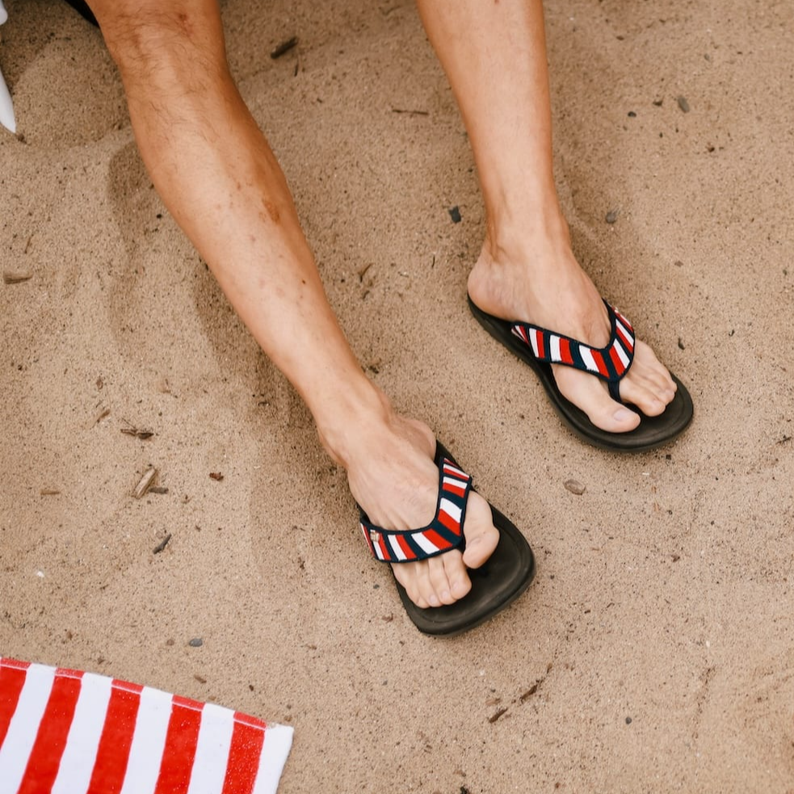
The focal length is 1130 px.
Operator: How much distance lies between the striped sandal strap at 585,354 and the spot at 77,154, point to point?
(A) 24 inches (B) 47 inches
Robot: A
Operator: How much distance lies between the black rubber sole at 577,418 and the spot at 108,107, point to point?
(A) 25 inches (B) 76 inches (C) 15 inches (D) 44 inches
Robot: A
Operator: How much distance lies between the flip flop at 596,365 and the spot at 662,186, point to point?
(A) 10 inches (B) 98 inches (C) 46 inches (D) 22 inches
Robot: A
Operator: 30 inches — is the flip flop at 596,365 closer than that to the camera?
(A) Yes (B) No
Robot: B
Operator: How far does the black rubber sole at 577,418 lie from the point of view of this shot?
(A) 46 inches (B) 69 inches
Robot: A
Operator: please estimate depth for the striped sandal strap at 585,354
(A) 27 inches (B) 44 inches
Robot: B
